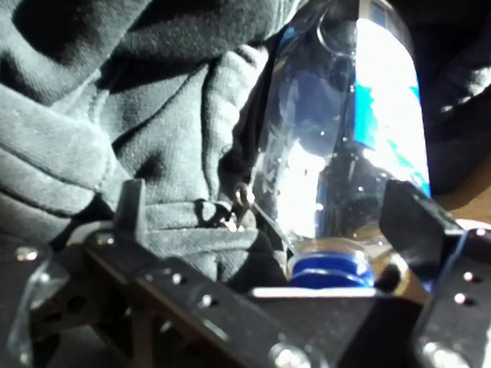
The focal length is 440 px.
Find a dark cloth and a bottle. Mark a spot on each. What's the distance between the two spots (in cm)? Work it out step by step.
Dark cloth: at (30, 68), depth ≈ 15.8 cm
Bottle: at (342, 128), depth ≈ 17.8 cm
Difference across the image ≈ 12.1 cm
Depth difference = 17.8 − 15.8 = 2.0 cm
Distance = √(difference across the image² + depth difference²) = √(12.1² + 2.0²) = 12.3 cm
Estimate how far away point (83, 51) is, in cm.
15.9
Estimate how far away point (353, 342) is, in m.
0.084
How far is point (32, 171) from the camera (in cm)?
13.2
